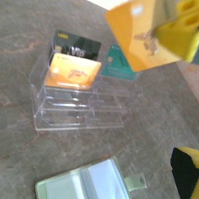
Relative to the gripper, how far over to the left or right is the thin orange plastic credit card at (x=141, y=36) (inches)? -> Right: 2.1 inches.
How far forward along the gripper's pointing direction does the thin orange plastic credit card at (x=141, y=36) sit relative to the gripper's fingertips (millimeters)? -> 104 millimeters.
